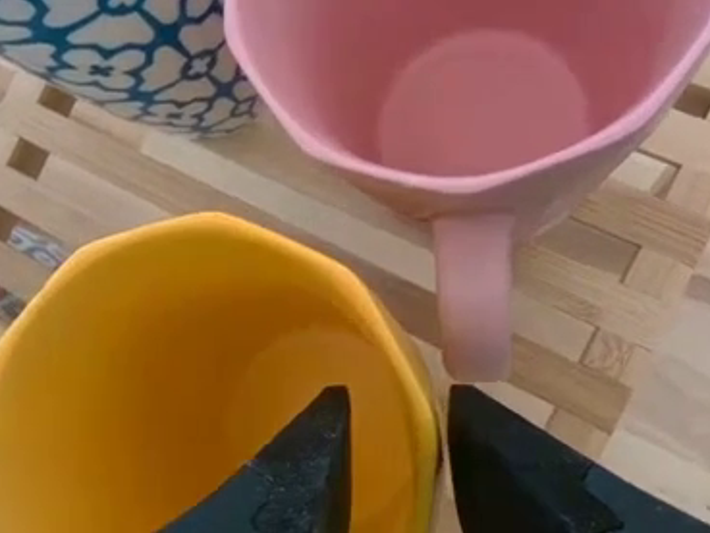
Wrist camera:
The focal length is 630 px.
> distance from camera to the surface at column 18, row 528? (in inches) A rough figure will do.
Approximately 5 in.
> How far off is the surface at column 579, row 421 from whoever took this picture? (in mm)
Approximately 180 mm.
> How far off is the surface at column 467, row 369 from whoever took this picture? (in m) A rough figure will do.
Approximately 0.12 m.
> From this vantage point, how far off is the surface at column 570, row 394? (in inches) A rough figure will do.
Approximately 7 in.
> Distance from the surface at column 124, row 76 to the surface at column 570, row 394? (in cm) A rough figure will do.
Approximately 15 cm.
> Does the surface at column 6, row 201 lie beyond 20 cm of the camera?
Yes.
